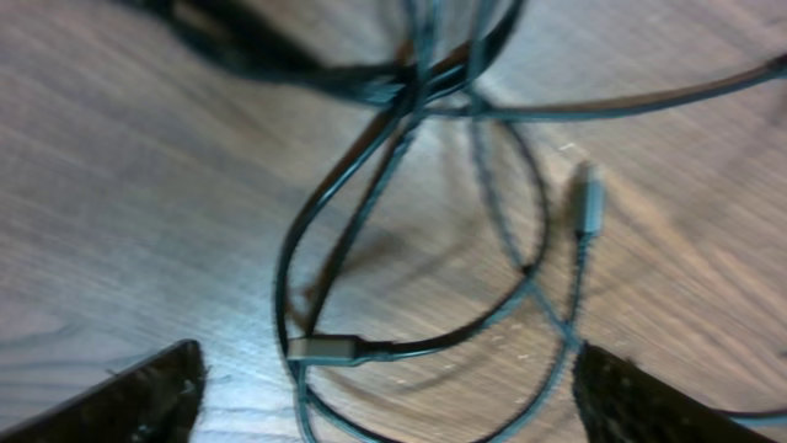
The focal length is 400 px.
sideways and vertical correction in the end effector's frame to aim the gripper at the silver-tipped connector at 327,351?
Left 1.1 inches and down 2.1 inches.
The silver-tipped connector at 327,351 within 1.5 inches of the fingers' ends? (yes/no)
No.
